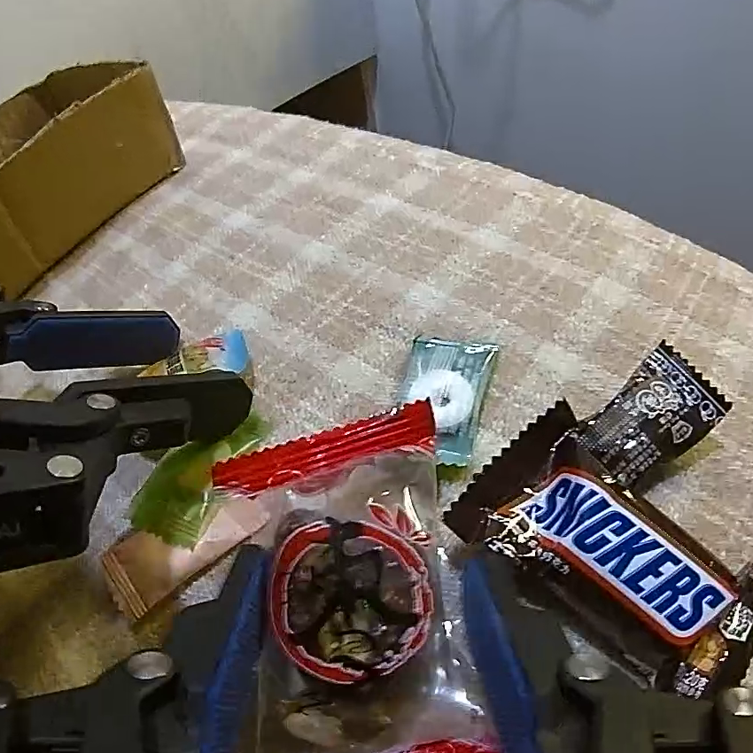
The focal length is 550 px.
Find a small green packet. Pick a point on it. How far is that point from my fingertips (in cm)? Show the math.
Where the fingertips would meet: pixel (364, 574), depth ≈ 12.9 cm
Small green packet: pixel (447, 374), depth ≈ 15.4 cm
Forward = object depth - fingertip depth = 15.4 - 12.9 = 2.5 cm
Right of the fingertips ≈ 2.4 cm
Down from the fingertips ≈ -5.1 cm
Total distance = √(forward² + right² + down²) = √(2.5² + 2.4² + (-5.1)²) = 6.2 cm
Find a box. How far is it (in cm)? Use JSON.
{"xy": [64, 154], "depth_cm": 20.2}
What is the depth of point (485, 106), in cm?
61.9
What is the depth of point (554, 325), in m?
0.165
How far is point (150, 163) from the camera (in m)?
0.245
